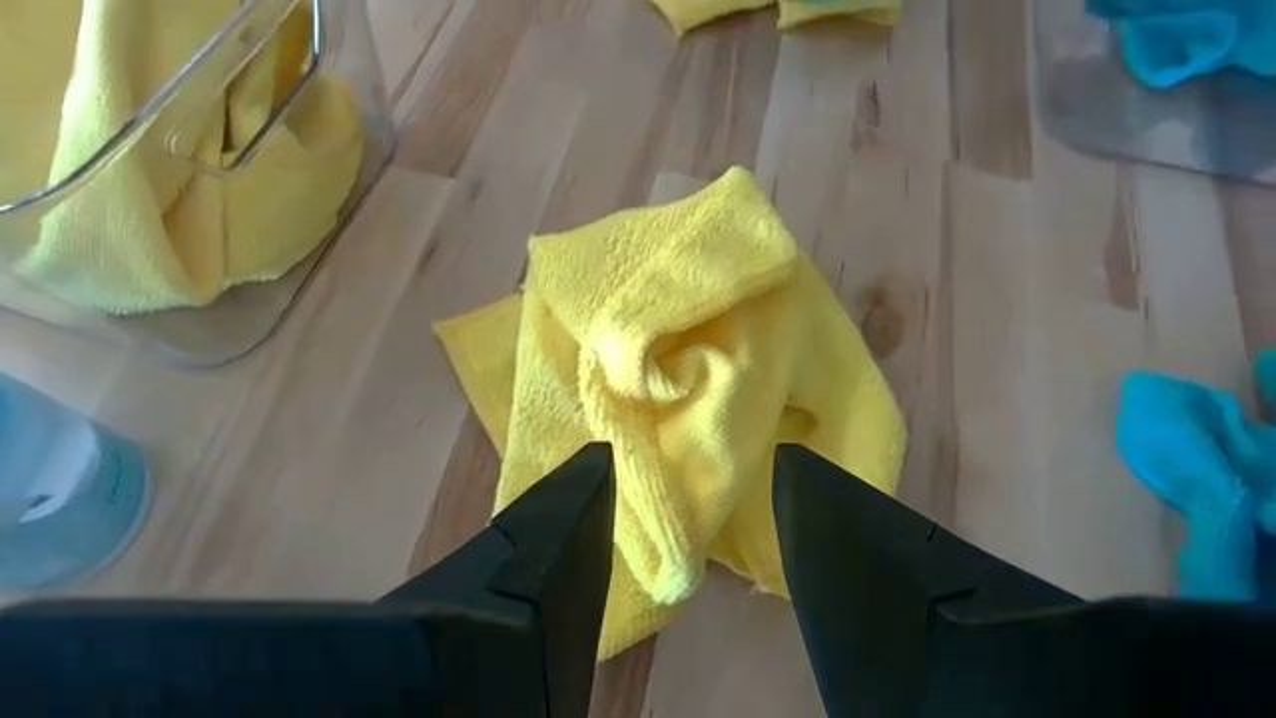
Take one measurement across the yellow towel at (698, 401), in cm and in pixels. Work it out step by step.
Real size ≈ 13.9 cm
Edge pixels: (501, 472), (861, 343)
Apparent size = √((861 - 501)² + (472 - 343)²) = 382 px
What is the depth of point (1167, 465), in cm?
23.3
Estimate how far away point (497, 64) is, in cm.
32.8
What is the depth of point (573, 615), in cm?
7.2
